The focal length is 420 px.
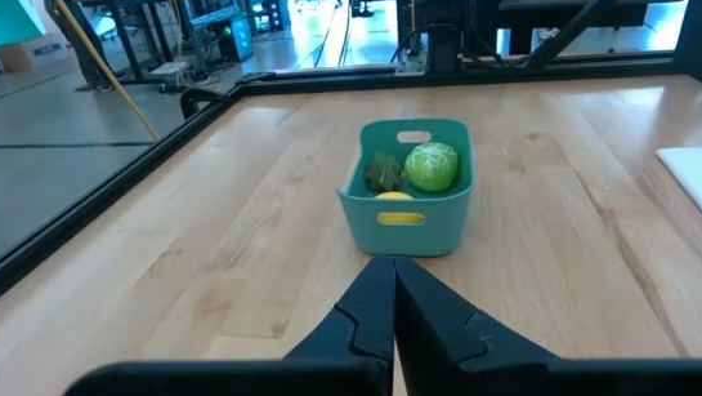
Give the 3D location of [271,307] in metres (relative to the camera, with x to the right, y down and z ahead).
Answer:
(-0.057, 0.078, 0.298)

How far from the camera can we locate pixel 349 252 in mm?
342

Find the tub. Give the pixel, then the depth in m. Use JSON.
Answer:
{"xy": [408, 204], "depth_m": 0.293}

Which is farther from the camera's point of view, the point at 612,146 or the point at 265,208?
the point at 612,146

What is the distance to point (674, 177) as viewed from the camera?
0.38 m

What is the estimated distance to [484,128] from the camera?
0.53m

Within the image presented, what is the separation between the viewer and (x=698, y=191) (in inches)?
13.76

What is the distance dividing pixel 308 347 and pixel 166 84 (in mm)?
4444

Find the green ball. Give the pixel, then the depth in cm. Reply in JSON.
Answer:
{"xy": [432, 167], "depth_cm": 38.2}

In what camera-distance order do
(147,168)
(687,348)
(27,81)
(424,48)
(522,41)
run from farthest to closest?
(27,81), (522,41), (424,48), (147,168), (687,348)

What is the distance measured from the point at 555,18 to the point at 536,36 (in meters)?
0.07

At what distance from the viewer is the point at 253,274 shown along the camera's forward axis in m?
0.33

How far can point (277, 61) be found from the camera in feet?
13.41

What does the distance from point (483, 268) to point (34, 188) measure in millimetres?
2946

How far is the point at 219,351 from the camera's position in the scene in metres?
0.27

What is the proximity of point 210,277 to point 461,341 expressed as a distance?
0.995ft

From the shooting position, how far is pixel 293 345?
0.874 feet

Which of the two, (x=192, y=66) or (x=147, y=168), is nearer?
(x=147, y=168)

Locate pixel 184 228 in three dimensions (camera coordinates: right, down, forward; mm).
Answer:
(-160, 30, 403)
